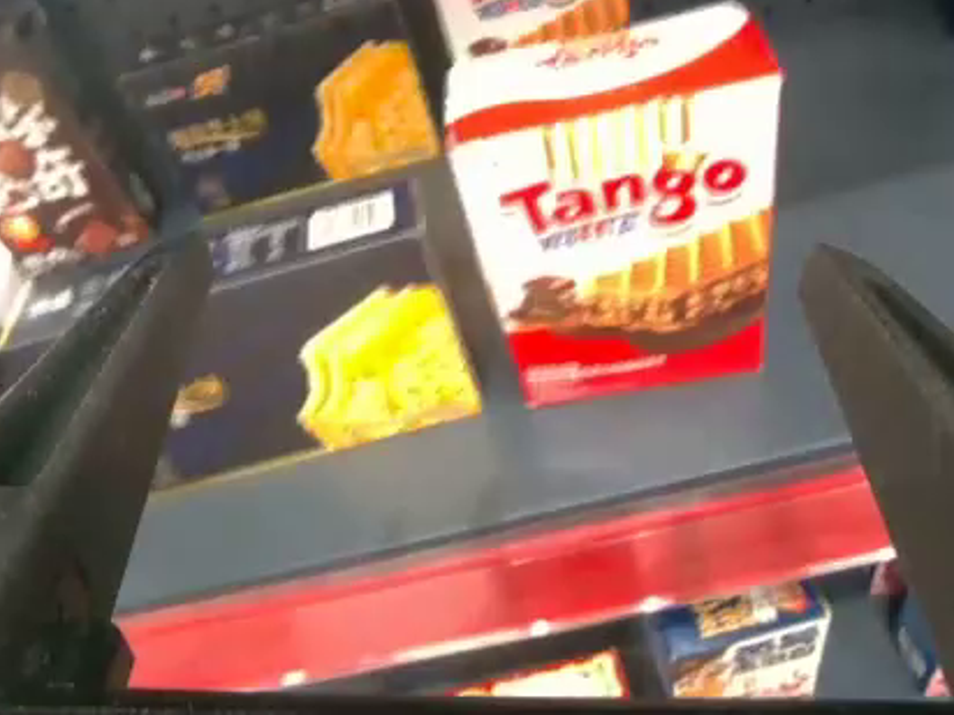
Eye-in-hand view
- What width must the gripper clear to close on the cracker box at pixel 612,126? Measure in millimeters.
- 97 mm
- Please report the distance between the lens and the cracker box at pixel 612,126. Measure in millimeters.
- 227 mm
